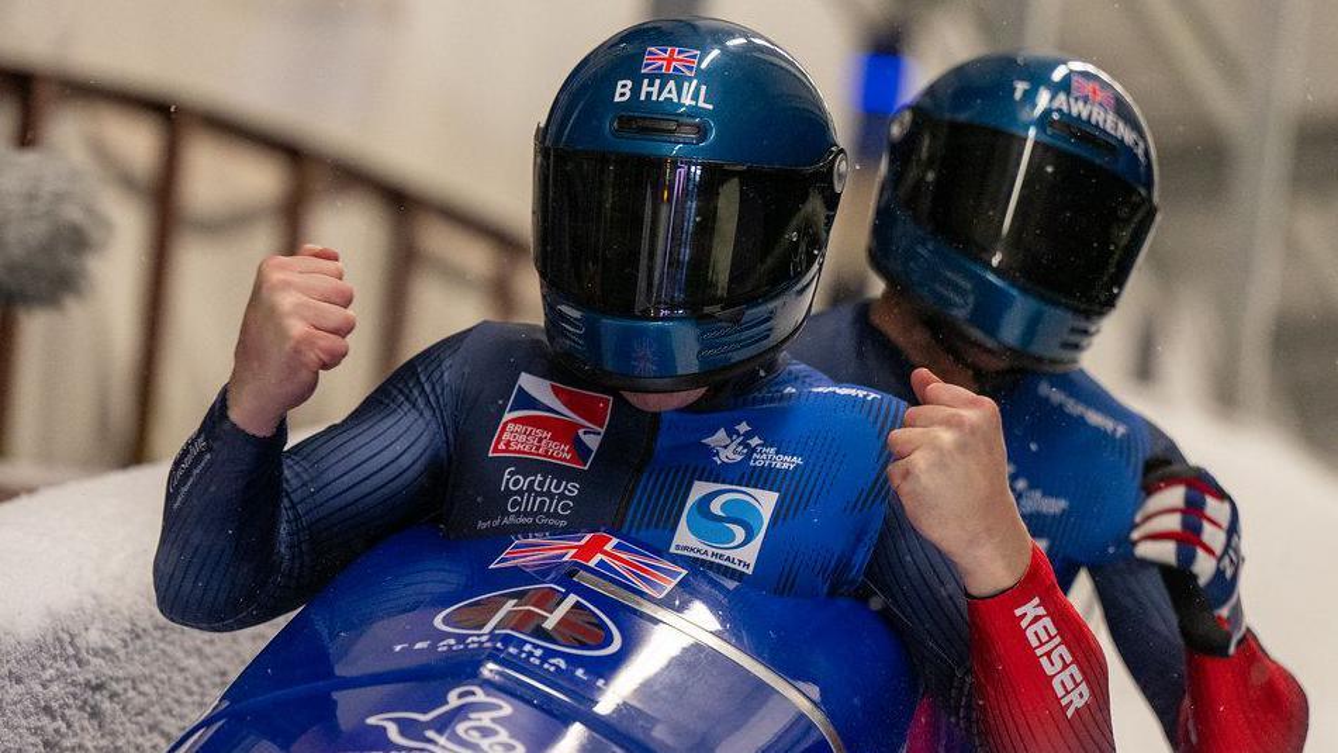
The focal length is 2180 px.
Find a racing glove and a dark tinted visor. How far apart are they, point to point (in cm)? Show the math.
Racing glove: pixel (1195, 553), depth ≈ 213.2 cm
Dark tinted visor: pixel (676, 231), depth ≈ 170.4 cm
Offset across the image ≈ 58.3 cm
Depth offset = 213.2 - 170.4 = 42.8 cm
Straight-line distance = √(offset across the image² + depth offset²) = √(58.3² + 42.8²) = 72.3 cm
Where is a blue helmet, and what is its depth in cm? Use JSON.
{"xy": [681, 204], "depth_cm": 170.5}
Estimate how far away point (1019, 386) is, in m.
2.25
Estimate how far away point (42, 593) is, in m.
2.00
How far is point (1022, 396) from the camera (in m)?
2.24
